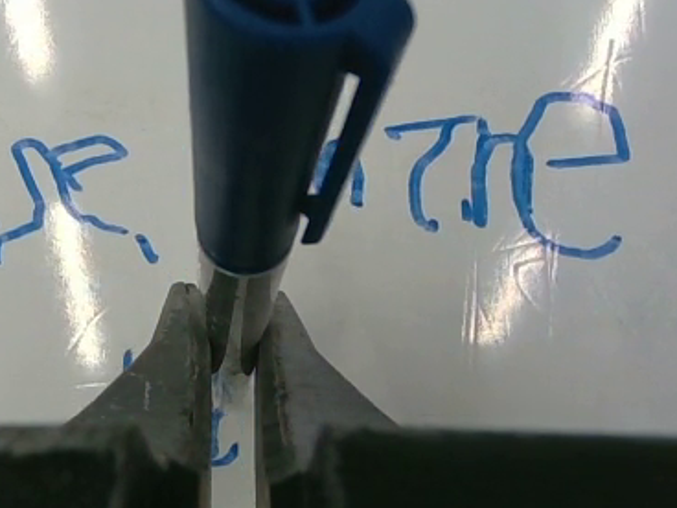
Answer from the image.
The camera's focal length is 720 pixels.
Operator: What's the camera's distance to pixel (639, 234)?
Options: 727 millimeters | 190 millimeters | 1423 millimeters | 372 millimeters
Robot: 190 millimeters
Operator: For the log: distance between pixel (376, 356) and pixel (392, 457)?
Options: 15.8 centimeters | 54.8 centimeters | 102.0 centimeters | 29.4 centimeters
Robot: 15.8 centimeters
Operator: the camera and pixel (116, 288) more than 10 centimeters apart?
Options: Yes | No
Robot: Yes
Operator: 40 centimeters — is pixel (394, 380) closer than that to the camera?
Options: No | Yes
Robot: Yes
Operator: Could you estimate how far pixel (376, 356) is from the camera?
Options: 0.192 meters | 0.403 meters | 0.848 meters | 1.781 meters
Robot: 0.192 meters
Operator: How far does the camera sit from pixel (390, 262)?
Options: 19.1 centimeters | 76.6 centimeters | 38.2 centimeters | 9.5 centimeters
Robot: 19.1 centimeters
